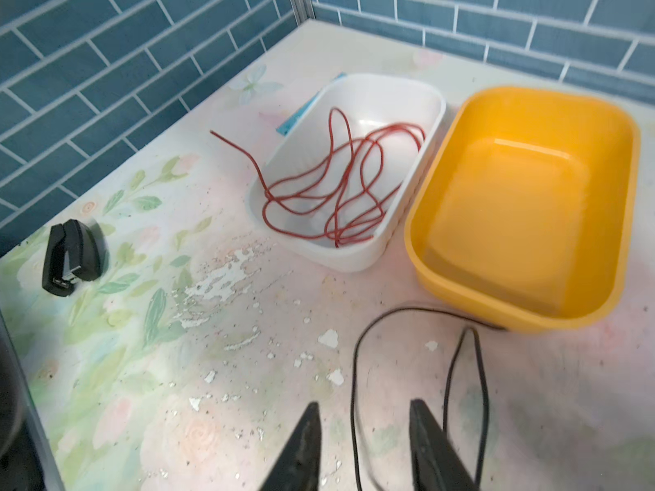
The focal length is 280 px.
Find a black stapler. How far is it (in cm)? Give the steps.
Location: (72, 254)
Opposite edges: (69, 294), (79, 221)
Span in pixels = √((79 - 69)² + (294 - 221)²) = 74 px
True span ≈ 9.6 cm
Depth = focal length · true span / span in pixels = 280 · 9.6 / 74 = 36.3 cm
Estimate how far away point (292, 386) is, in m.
0.264
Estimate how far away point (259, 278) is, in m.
0.325
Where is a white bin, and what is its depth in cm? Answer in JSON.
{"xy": [388, 82], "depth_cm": 35.8}
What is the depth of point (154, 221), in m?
0.398
